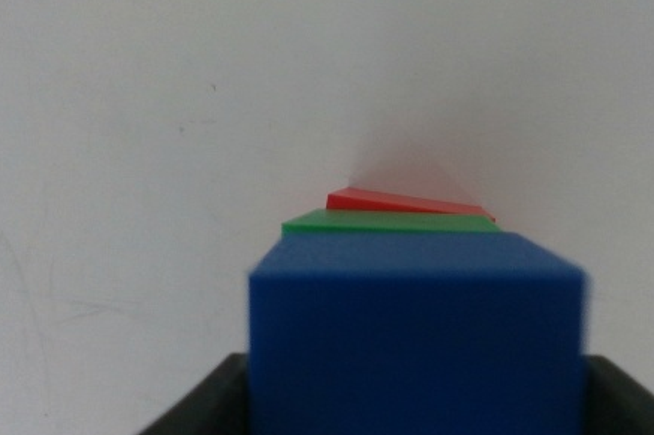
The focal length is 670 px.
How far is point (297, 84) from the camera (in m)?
0.246
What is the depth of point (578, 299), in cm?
10.1
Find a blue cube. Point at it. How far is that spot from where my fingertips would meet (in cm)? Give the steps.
Where the fingertips would meet: pixel (406, 410), depth ≈ 11.9 cm
Blue cube: pixel (415, 361), depth ≈ 10.1 cm
Ahead = object depth − fingertip depth = 10.1 − 11.9 = -1.8 cm
Right of the fingertips ≈ 0.0 cm
Down from the fingertips ≈ -1.2 cm
Total distance = √(ahead² + right² + down²) = √((-1.8)² + 0.0² + (-1.2)²) = 2.2 cm
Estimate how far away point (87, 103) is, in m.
0.250
